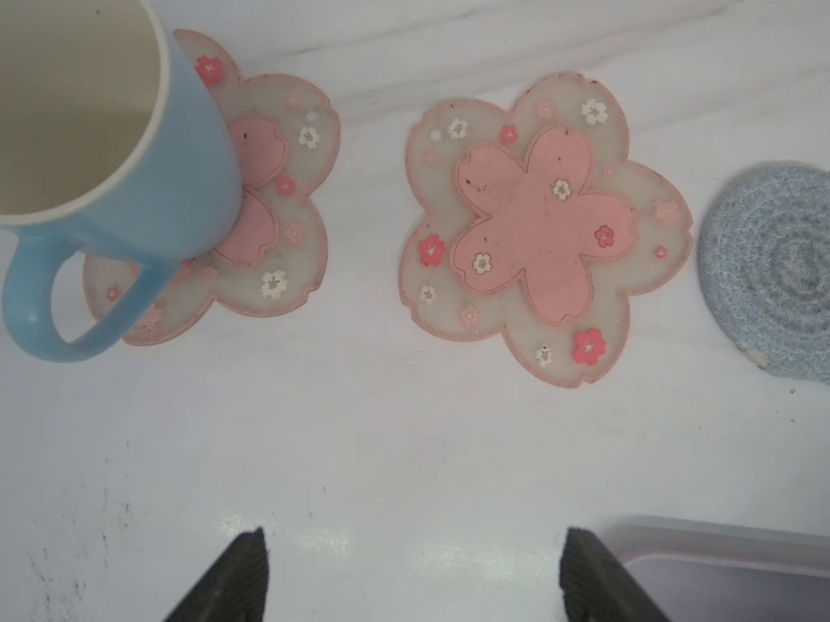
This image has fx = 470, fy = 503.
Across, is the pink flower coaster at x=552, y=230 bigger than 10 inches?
no
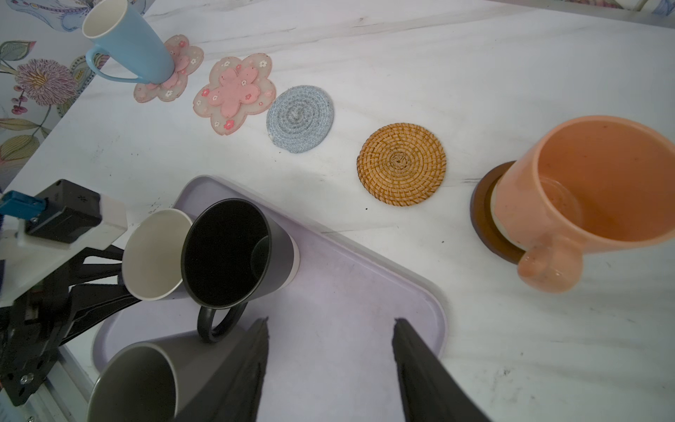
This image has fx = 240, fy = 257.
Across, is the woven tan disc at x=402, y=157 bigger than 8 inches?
no
